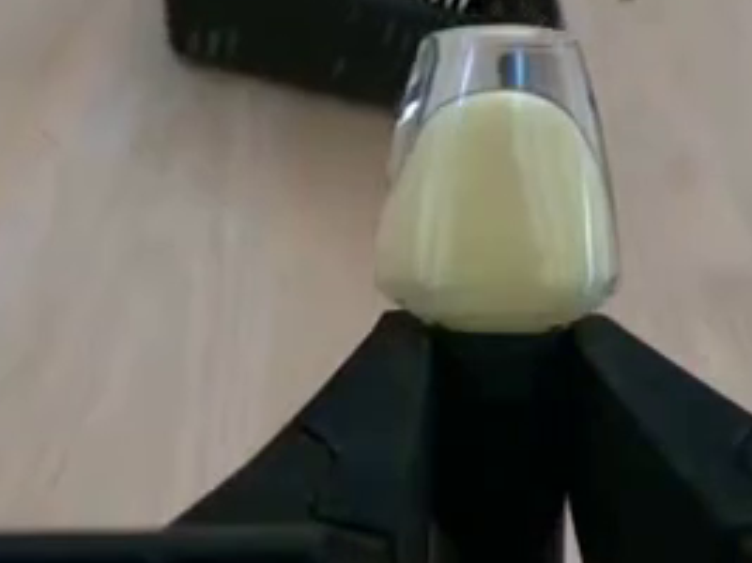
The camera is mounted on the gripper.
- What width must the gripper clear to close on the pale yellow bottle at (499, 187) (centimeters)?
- 2.3 cm
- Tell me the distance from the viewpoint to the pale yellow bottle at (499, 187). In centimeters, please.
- 9.0 cm
